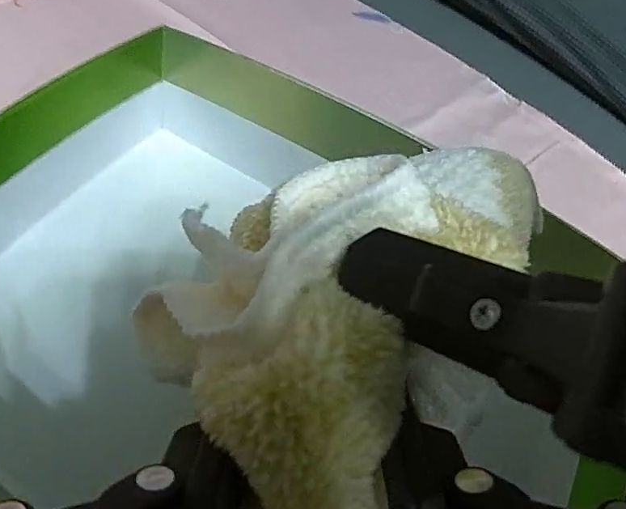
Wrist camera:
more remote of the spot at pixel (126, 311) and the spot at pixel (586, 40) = The spot at pixel (586, 40)
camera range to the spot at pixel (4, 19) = 33.7 centimetres
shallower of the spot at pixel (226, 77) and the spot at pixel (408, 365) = The spot at pixel (408, 365)
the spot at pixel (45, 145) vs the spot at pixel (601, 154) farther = The spot at pixel (601, 154)
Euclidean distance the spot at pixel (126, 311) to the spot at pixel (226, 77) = 12.3 centimetres
